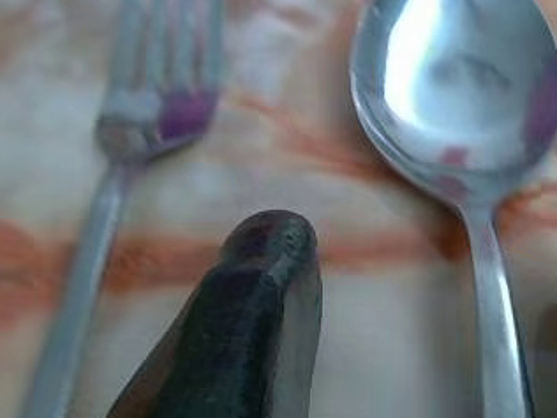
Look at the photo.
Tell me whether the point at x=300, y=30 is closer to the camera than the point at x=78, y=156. no
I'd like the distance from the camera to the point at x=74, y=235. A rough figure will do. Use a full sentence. Relative to the camera, the point at x=74, y=235 sits at a depth of 125 mm.
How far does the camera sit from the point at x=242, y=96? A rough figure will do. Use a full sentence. In camera coordinates, the point at x=242, y=96 has a depth of 145 mm.
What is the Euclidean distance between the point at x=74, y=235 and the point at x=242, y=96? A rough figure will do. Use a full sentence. From the point at x=74, y=235 to the point at x=242, y=96 it is 43 mm.
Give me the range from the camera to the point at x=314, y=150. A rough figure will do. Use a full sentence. By my estimate, the point at x=314, y=150 is 133 mm from the camera.
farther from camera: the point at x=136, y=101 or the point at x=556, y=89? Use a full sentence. Checking the point at x=136, y=101 against the point at x=556, y=89, the farther from the camera turns out to be the point at x=136, y=101.
